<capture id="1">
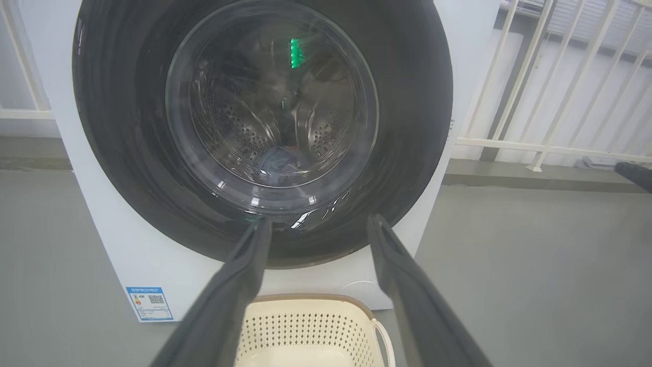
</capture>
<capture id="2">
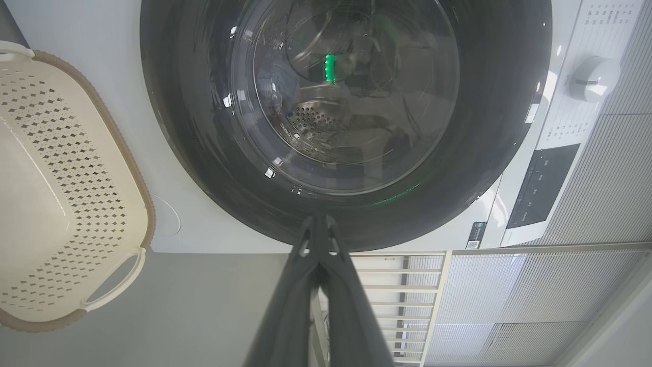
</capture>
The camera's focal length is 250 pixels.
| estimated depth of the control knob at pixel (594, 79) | 277 mm |
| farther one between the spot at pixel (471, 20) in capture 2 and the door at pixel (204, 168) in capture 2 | the door at pixel (204, 168) in capture 2 |
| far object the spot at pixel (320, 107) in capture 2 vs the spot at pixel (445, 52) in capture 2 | the spot at pixel (320, 107) in capture 2 |
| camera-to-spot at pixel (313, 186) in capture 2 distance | 379 mm |
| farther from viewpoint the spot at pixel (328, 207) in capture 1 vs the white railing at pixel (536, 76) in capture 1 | the white railing at pixel (536, 76) in capture 1 |
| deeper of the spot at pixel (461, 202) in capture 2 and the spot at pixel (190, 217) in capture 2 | the spot at pixel (190, 217) in capture 2 |
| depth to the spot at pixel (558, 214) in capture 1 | 1073 mm |
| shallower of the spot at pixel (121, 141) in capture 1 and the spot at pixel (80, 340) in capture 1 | the spot at pixel (121, 141) in capture 1 |
